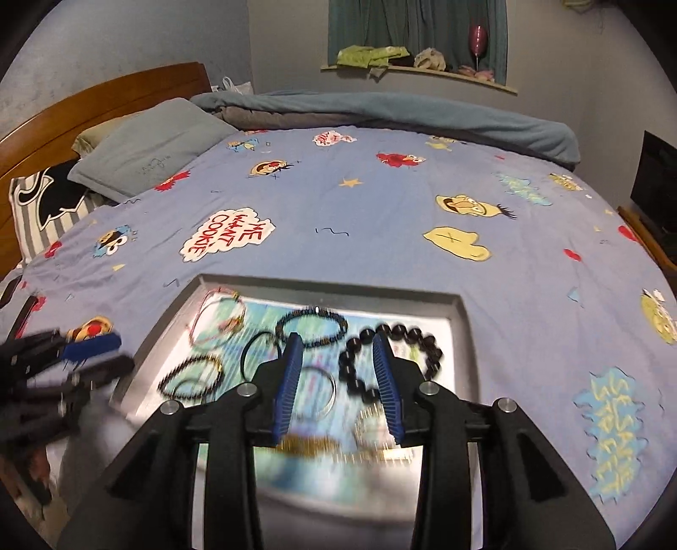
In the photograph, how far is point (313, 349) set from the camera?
0.235m

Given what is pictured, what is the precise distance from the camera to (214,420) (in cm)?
6.2

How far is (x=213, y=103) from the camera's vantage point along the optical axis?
3.328 ft

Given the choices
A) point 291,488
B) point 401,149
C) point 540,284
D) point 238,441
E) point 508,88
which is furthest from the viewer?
point 508,88

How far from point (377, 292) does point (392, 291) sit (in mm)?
14

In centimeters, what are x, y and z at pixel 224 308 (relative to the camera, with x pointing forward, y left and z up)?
(28.2, 12.8, -3.6)

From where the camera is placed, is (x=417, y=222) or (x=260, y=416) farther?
(x=417, y=222)

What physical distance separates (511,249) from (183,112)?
1297 millimetres

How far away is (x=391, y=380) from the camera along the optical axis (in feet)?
0.286

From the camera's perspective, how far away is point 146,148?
2.174 feet

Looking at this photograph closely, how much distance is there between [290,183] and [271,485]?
1.754 ft

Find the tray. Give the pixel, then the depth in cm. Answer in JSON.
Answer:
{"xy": [461, 309], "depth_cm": 21.3}

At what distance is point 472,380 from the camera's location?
0.164 metres

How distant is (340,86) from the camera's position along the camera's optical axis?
68.95 inches

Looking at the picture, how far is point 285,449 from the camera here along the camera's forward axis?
0.163 m

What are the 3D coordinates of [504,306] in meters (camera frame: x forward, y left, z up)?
(0.247, -0.189, -0.033)

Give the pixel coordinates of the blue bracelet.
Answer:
(311,325)

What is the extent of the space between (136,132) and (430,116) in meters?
1.161

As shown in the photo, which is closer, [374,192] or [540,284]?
[540,284]
